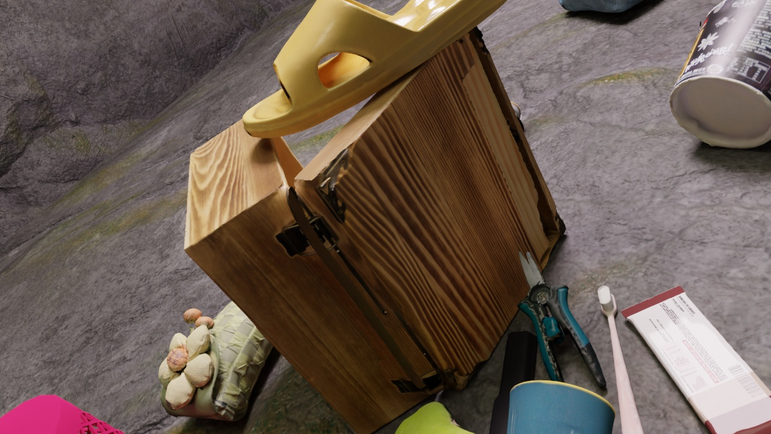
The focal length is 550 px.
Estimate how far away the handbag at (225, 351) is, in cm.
68.9
